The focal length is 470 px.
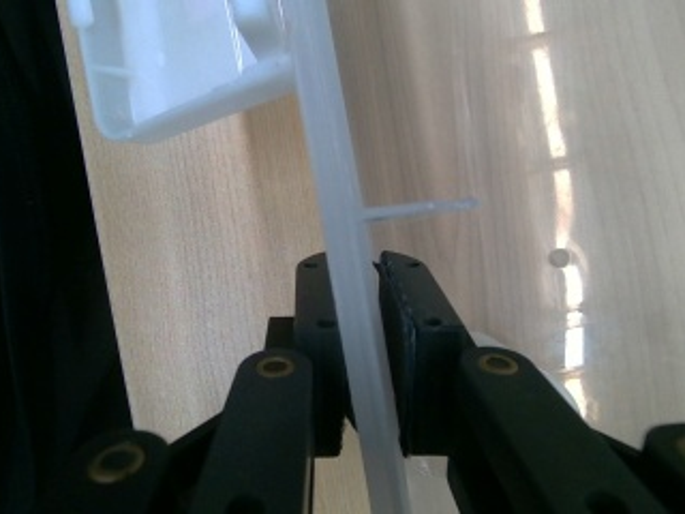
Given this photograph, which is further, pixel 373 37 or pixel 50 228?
pixel 50 228

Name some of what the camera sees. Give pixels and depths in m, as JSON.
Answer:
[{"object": "white latch", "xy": [176, 65], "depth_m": 0.091}]

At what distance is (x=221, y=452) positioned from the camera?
0.170 ft

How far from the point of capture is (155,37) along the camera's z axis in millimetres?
94

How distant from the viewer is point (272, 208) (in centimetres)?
16.2

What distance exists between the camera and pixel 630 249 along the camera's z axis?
0.16 m

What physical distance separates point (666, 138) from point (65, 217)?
227 millimetres

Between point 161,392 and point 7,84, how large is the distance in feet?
0.44

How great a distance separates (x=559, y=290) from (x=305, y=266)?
106mm

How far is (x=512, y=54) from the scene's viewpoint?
0.528ft

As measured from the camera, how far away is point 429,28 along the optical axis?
160 millimetres

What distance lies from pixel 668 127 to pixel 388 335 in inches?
5.61

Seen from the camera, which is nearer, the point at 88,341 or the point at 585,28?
the point at 585,28

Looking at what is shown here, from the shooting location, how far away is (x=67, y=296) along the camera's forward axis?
0.19 m

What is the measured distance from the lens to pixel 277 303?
0.16 meters

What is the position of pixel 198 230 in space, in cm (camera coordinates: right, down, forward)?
(-5.1, -0.9, 16.2)

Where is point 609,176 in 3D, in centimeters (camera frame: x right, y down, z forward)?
(9.1, -2.7, 16.3)
